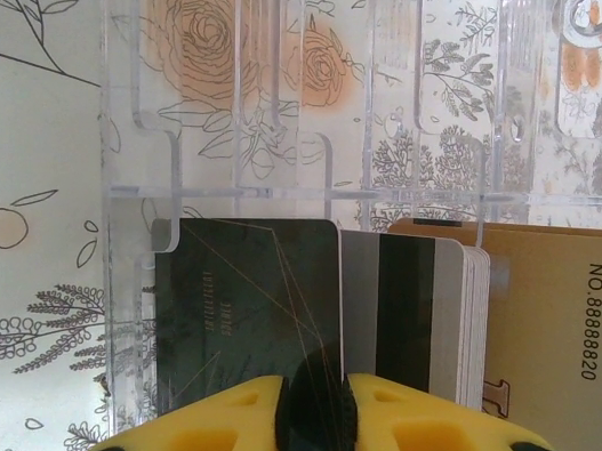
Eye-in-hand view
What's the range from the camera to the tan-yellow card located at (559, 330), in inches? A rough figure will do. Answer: 5 inches
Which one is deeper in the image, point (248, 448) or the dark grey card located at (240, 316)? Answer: The dark grey card located at (240, 316)
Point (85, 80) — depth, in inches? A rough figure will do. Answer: 4 inches
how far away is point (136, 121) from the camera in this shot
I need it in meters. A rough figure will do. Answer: 0.12 meters
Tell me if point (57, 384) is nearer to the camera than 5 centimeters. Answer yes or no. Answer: No
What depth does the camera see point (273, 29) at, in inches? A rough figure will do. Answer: 6 inches
